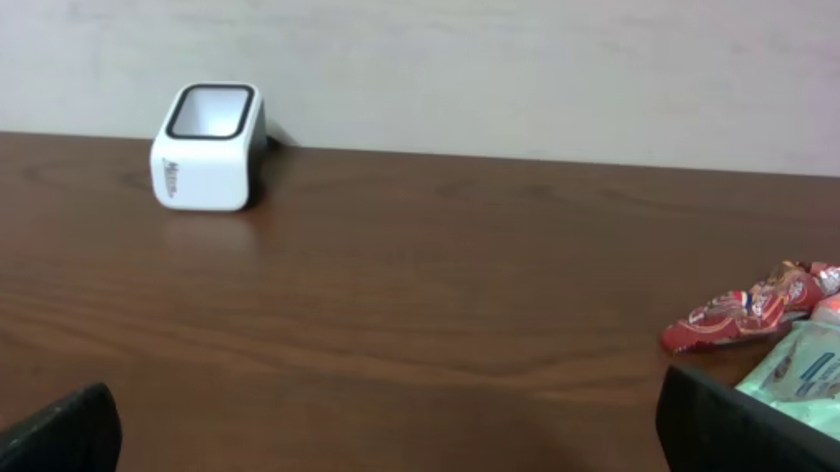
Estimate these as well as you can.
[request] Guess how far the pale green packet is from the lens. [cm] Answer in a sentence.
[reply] The camera is 28.6 cm from the pale green packet.
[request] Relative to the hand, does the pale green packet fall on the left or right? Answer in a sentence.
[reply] For the pale green packet, it's right.
